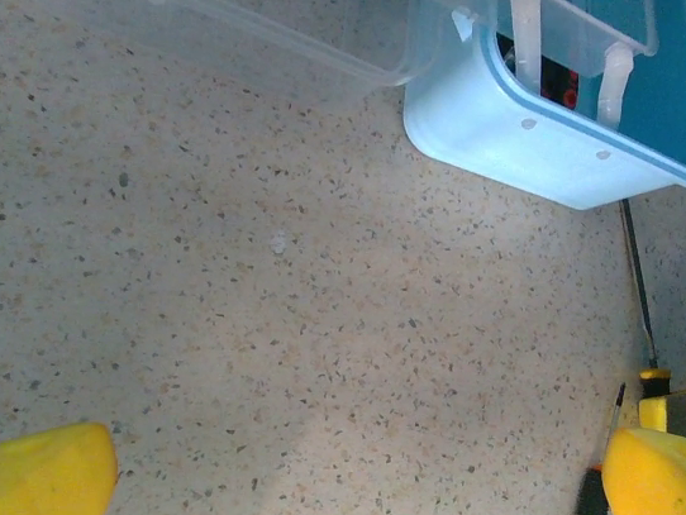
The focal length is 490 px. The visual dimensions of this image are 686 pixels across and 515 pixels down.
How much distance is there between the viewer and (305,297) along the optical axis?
0.208m

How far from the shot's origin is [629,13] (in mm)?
193

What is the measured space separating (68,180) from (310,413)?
12.6 cm

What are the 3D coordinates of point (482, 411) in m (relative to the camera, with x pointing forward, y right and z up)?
(0.236, 0.068, -0.075)

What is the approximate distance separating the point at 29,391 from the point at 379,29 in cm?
22.3

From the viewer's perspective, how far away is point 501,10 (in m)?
0.172

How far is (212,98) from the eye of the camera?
208mm

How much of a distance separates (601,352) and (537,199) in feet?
0.318

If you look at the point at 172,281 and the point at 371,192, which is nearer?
the point at 172,281

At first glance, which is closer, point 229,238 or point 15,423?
point 15,423

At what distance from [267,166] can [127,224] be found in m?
0.062

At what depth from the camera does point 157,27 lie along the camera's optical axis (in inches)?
8.05

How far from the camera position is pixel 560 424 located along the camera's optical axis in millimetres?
256

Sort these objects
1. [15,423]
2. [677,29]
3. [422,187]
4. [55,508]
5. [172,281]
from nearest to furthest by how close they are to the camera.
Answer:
[55,508] < [15,423] < [172,281] < [422,187] < [677,29]

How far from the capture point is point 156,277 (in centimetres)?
18.4

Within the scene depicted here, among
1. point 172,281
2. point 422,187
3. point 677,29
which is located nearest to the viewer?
point 172,281

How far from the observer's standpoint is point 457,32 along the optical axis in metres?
0.198

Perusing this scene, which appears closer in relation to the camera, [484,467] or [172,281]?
[172,281]

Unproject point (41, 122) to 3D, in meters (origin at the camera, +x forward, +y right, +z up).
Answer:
(0.178, -0.108, 0.048)

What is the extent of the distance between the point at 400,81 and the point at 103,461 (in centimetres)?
15.4

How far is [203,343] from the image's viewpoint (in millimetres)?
186

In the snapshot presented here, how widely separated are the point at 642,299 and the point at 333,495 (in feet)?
0.761

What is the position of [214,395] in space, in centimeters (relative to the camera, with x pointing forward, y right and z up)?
(18.4, -4.8, -5.2)
